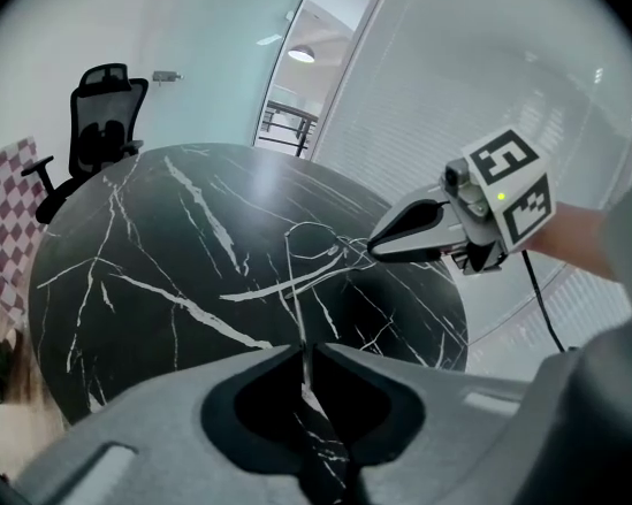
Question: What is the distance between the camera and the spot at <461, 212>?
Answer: 13.6 centimeters.

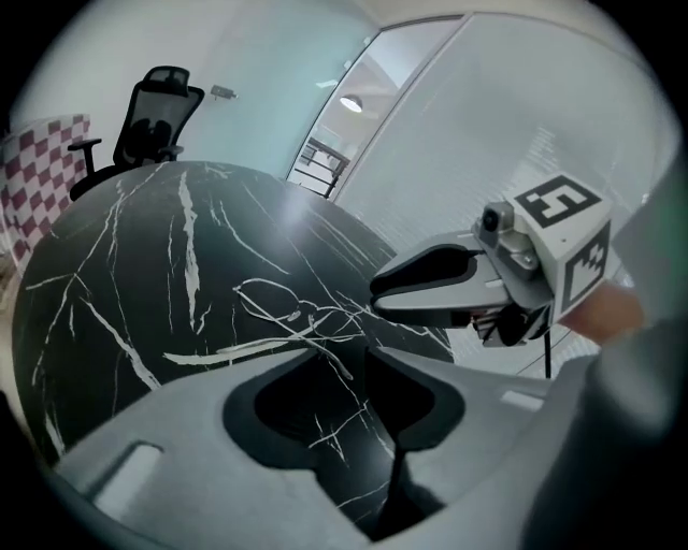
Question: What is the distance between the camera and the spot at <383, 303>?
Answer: 12.7 centimeters.

